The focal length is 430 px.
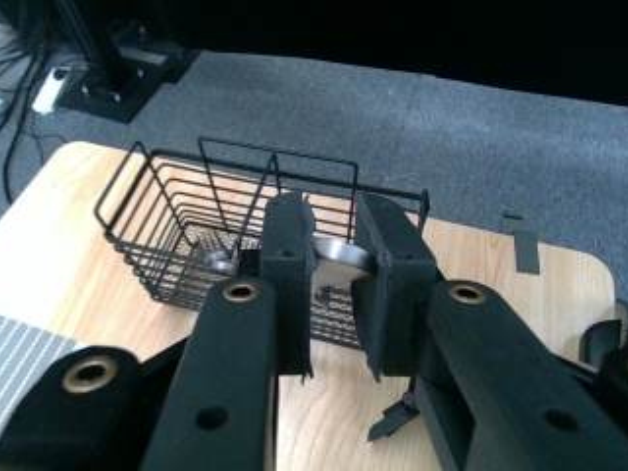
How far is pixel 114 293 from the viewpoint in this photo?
38.9cm

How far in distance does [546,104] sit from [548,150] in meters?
0.202

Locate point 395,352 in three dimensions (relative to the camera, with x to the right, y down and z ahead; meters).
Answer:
(0.017, 0.025, 0.091)

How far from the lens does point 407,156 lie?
4.312ft

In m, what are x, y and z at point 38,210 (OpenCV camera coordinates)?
(-0.293, -0.026, 0.441)

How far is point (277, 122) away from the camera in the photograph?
1.412m

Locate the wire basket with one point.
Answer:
[171,230]

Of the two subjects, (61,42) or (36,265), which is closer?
(36,265)

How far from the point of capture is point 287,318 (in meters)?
0.085

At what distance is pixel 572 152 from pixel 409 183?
1.676ft

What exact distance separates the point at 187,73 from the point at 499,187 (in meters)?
1.153

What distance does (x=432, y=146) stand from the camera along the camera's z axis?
4.371 ft

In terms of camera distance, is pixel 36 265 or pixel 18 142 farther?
pixel 18 142

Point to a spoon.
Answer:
[334, 256]

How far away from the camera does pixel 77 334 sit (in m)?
0.369

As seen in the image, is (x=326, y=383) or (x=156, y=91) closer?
(x=326, y=383)

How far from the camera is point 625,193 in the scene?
1214 mm

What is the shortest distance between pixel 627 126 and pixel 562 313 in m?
1.299

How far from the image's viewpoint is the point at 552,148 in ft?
4.302
